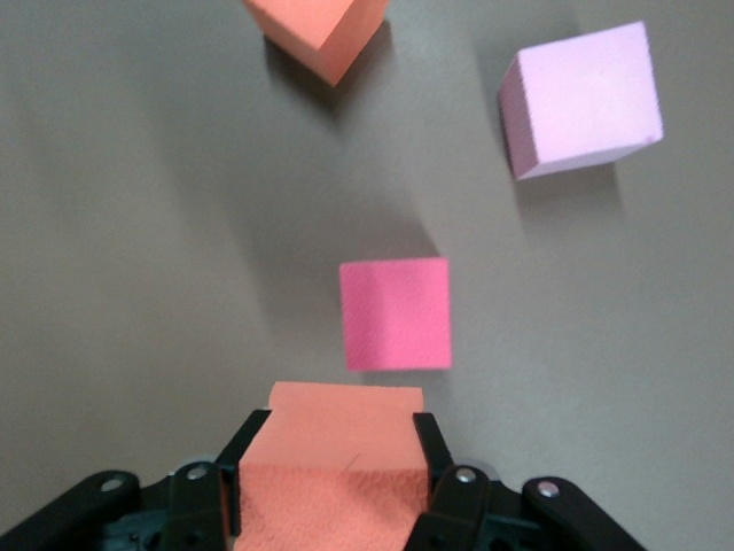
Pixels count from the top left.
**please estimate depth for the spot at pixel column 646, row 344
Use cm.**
Around 29.0cm.

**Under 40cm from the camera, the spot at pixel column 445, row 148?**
yes

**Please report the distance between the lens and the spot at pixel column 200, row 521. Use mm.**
Estimated at 89mm.

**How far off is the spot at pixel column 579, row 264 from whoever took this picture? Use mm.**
It's about 290mm away.

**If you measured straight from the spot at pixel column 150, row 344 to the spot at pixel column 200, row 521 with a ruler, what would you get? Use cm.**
Roughly 26.5cm in a straight line.

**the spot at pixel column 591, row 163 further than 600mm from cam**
no

